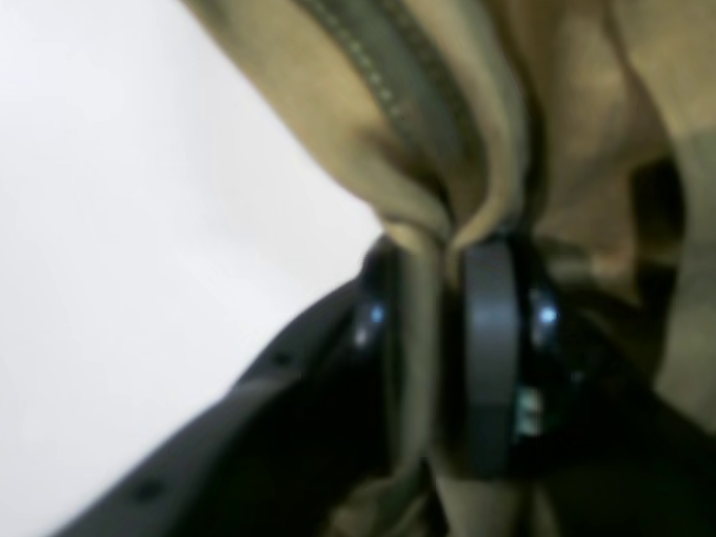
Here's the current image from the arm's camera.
**How far from the camera would you say the surface at [8, 282] is? I need it in millimeters.**
approximately 152 millimeters

**If I'm looking through this camera, how far away is the surface at [97, 232]? I need it in millimeters.**
approximately 139 millimeters

**Give me the depth of the surface at [144, 346]. I need it in millimeters.**
approximately 145 millimeters

**How far do you reckon the surface at [144, 346] is from the surface at [22, 23]? I need it in millimeters.**
approximately 71 millimeters

**How far is the surface at [13, 55] to the surface at [56, 182]? I need it in millimeters.**
approximately 26 millimeters

**Camera-to-surface at [22, 23] range? I need it in millimeters.**
approximately 128 millimeters

**please estimate depth for the surface at [130, 186]
I need it in millimeters.**
approximately 133 millimeters

